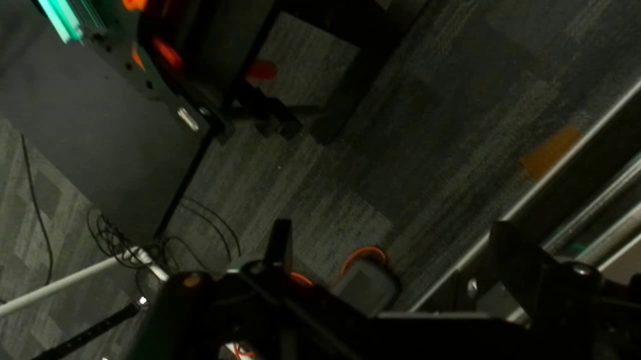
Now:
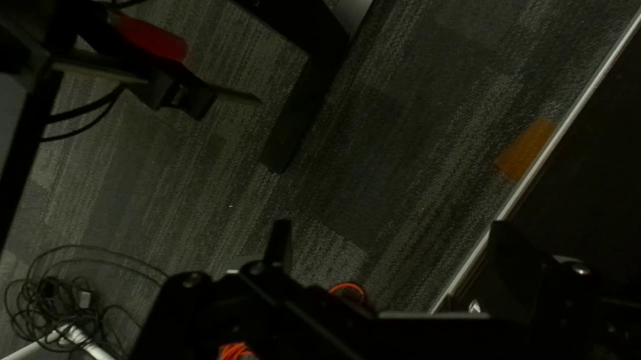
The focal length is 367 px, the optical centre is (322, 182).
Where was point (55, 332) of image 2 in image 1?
[128, 251]
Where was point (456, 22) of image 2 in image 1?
[505, 25]
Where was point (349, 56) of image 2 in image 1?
[400, 47]
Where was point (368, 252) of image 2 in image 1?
[394, 223]
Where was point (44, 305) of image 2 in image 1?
[120, 229]
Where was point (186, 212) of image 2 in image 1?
[241, 168]
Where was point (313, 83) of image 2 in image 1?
[364, 69]
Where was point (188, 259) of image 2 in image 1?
[238, 207]
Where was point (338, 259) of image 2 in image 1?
[367, 225]
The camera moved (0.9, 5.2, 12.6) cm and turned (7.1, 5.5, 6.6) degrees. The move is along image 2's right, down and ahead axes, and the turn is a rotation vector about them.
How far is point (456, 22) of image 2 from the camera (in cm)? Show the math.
Match in image 1: (505, 25)
Lens distortion: small
With the camera's turn undone = (505, 25) rotated by (-7.1, -5.5, -6.6) degrees = (441, 65)
Disparity in y = 65 - 22 = 43 px
Pixels from centre = 65 - 182 = -117 px
Depth = (focal length * move down - pixels from centre * move ahead) / disparity = (367 * 5.2 - (-117) * 12.6) / 43 = (1908.4 - (-1474.2)) / 43 = 3382.6 / 43 = 78.7 cm
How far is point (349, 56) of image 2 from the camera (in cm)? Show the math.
Match in image 1: (400, 47)
Lens distortion: small
With the camera's turn undone = (400, 47) rotated by (-7.1, -5.5, -6.6) degrees = (349, 92)
Disparity in y = 92 - 56 = 36 px
Pixels from centre = 92 - 182 = -90 px
Depth = (focal length * move down - pixels from centre * move ahead) / disparity = (367 * 5.2 - (-90) * 12.6) / 36 = (1908.4 - (-1134)) / 36 = 3042.4 / 36 = 84.5 cm
